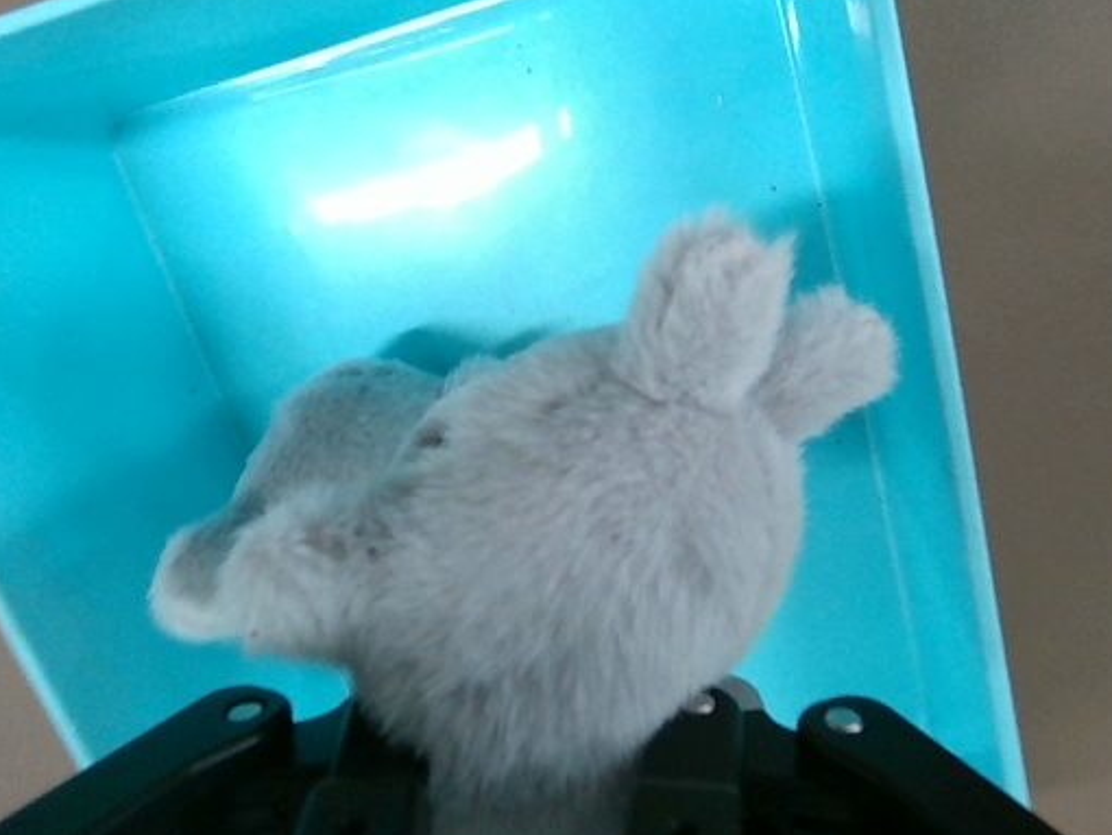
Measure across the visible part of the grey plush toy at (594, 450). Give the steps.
Actual size ≈ 8.3 cm
Edges: (375, 720), (767, 240)
Size in pixels = sqrt((767 - 375)^2 + (720 - 240)^2) = 620 px
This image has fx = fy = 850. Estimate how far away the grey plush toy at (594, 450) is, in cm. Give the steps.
Distance = focal length * actual size / size in pixels = 850 * 8.3 / 620 = 11.4 cm
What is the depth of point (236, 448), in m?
0.304
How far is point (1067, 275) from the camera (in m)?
0.259
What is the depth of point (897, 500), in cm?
27.7
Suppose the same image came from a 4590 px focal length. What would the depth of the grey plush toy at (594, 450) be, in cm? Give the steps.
Distance = focal length * actual size / size in pixels = 4590 * 8.3 / 620 = 61.4 cm
